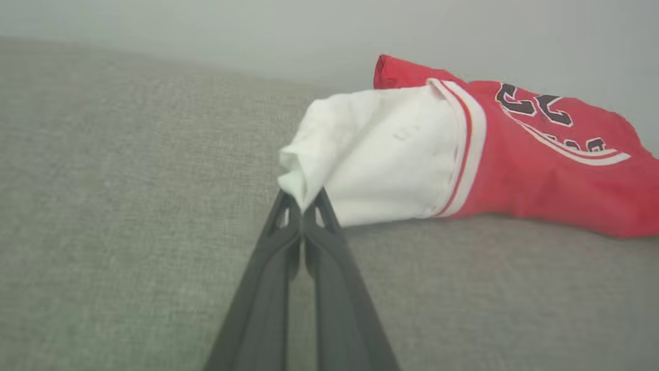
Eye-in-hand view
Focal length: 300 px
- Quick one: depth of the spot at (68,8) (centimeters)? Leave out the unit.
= 33.1
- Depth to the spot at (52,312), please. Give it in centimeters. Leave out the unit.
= 10.0
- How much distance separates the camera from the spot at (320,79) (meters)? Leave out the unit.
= 0.423
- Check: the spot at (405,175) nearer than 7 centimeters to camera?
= nope
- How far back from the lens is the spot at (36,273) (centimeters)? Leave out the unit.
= 10.6
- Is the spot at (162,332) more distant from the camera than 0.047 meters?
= yep
